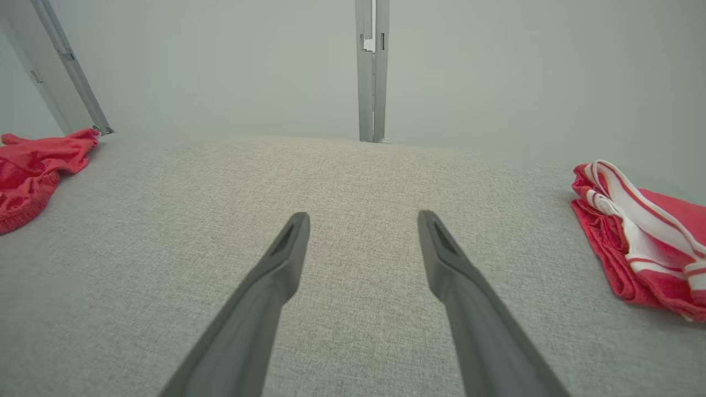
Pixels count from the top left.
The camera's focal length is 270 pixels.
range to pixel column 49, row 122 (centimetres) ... 82.2
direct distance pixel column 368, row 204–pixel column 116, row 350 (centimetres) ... 23.5
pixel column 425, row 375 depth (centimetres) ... 16.3
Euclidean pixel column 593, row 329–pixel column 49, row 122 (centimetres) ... 134.9
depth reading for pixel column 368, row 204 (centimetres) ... 29.2
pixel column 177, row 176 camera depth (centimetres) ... 35.8
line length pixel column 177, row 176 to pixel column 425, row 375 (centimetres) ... 36.5
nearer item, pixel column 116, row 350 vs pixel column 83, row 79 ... pixel column 116, row 350
